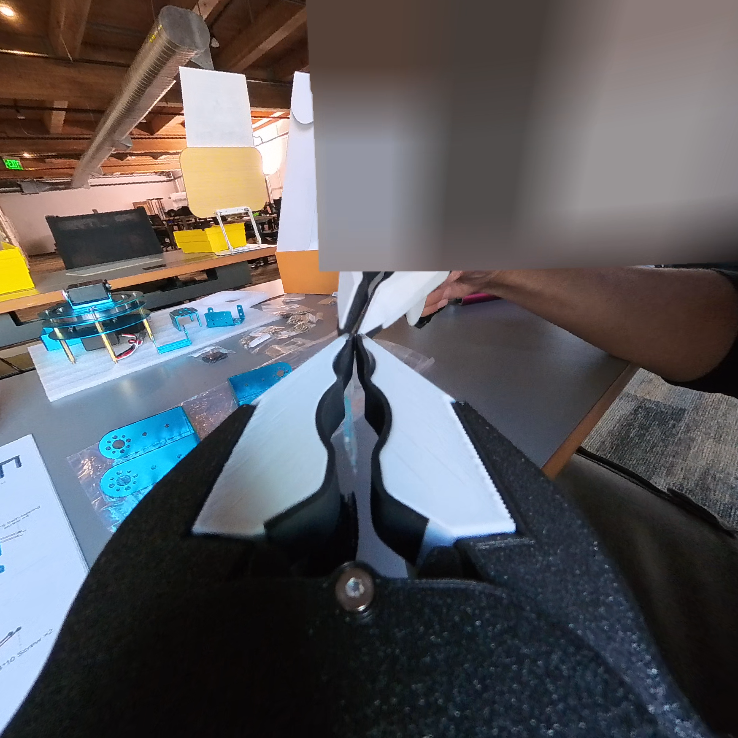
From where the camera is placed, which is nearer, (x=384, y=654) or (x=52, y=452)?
(x=384, y=654)

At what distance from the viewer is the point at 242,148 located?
1.296m

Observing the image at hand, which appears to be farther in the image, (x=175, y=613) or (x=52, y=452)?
(x=52, y=452)

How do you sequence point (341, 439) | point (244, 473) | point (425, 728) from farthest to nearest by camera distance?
1. point (341, 439)
2. point (244, 473)
3. point (425, 728)

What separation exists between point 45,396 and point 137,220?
1895 millimetres

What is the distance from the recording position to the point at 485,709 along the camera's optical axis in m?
0.041

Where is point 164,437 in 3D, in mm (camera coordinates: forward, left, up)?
(286, 176, -59)

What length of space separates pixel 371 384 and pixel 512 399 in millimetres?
226

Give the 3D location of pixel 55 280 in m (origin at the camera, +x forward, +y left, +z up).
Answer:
(1.258, 1.194, 0.337)

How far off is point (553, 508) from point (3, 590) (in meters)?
0.275

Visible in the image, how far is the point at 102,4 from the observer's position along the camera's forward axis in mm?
4173

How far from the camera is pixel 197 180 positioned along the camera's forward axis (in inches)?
48.94

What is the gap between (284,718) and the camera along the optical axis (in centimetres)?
4.0

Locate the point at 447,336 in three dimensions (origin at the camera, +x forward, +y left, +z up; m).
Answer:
(0.428, -0.096, 0.041)

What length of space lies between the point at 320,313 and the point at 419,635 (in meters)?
0.536

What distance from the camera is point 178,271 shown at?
122.2 cm

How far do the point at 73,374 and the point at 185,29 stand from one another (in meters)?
4.833

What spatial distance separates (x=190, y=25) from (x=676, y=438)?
5.287 m

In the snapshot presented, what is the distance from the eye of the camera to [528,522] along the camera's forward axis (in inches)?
2.60

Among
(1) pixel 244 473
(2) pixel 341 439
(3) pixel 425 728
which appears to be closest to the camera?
(3) pixel 425 728

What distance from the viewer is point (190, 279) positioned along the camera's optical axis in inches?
54.50

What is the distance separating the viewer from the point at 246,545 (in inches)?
2.39

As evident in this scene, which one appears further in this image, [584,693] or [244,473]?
[244,473]
